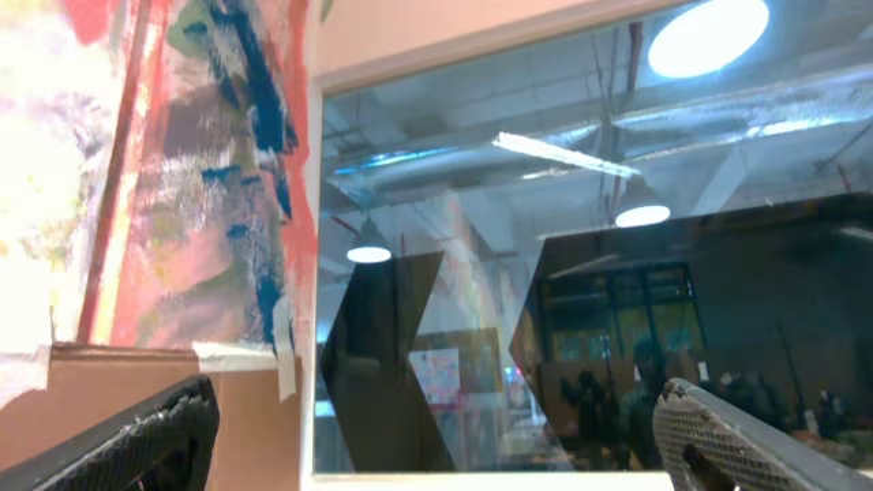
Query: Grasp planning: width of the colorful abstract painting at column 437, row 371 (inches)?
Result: 3.3 inches
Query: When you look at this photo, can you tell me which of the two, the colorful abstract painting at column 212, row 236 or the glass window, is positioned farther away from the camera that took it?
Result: the glass window
